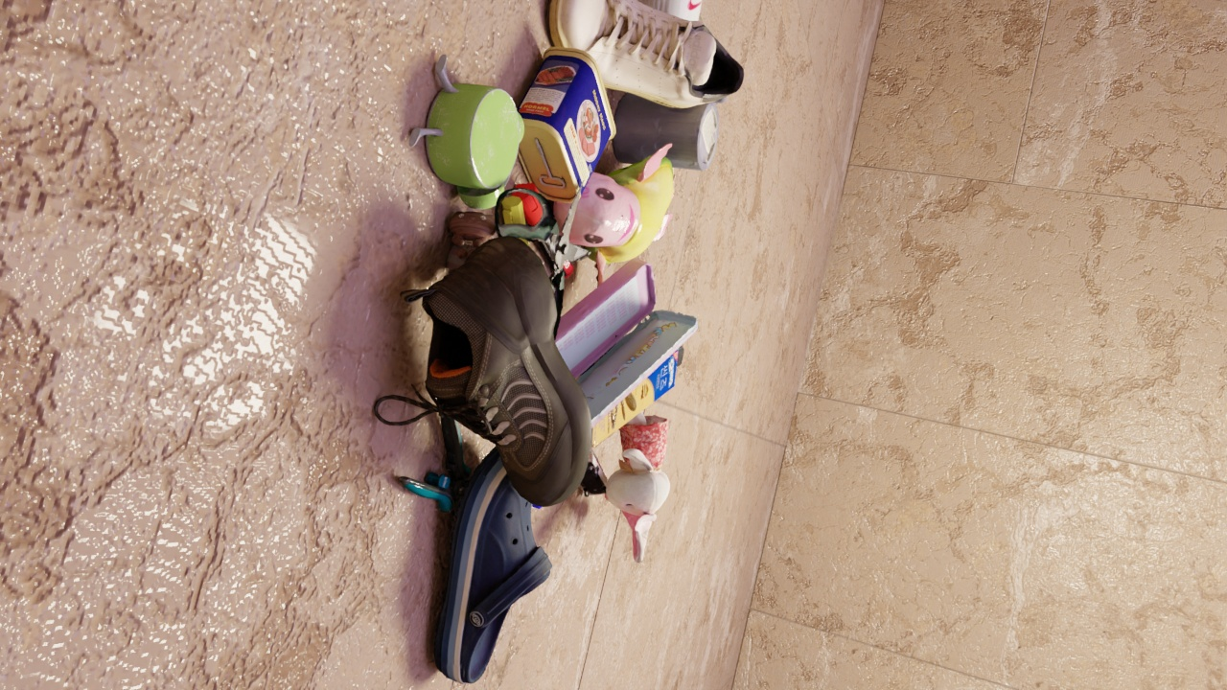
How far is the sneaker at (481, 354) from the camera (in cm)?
69.7
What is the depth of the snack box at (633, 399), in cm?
105.4
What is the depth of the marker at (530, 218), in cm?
88.1
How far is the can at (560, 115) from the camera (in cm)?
83.4
